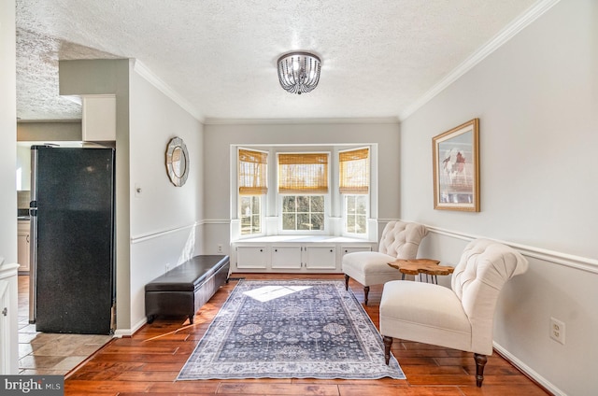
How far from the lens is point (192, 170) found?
4.17m

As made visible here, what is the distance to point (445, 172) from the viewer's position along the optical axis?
10.1 ft

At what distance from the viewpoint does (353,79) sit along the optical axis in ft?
10.2

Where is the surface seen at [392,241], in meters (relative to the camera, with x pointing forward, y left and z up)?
(3.87, -1.25, -0.58)

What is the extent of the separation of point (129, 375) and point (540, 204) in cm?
307

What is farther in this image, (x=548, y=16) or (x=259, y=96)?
(x=259, y=96)

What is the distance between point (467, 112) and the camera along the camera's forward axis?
274cm

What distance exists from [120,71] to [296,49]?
1.64m

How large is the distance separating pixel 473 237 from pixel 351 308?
146 cm

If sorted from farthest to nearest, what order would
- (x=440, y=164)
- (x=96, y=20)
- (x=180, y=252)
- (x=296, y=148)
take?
1. (x=296, y=148)
2. (x=180, y=252)
3. (x=440, y=164)
4. (x=96, y=20)

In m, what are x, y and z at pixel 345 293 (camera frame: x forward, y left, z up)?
(3.76, -0.60, -1.24)

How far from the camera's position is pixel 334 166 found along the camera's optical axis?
529cm

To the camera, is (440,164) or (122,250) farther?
(440,164)

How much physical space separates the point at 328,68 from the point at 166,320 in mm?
3017

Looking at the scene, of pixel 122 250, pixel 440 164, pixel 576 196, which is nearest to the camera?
pixel 576 196

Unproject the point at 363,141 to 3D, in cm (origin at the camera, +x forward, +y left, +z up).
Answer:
(464, -102, 90)

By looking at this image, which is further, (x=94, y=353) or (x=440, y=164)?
(x=440, y=164)

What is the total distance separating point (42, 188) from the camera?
8.73 ft

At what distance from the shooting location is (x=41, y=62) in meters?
2.74

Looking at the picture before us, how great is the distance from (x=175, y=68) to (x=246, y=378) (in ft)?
9.12

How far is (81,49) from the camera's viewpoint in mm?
2492

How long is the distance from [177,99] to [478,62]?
3269 millimetres

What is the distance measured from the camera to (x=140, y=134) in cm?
281
